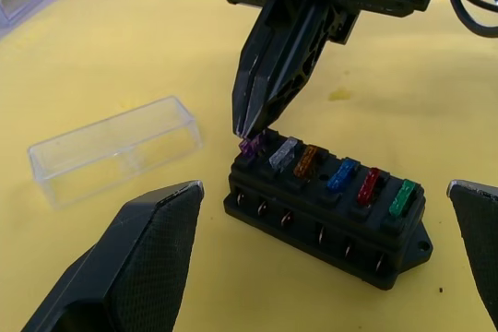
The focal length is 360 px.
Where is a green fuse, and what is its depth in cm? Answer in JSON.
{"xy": [398, 203], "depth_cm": 15.0}
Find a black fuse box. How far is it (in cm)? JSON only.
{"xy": [374, 244], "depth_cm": 15.1}
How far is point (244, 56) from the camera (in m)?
0.174
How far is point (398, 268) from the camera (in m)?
0.156
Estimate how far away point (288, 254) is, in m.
0.173
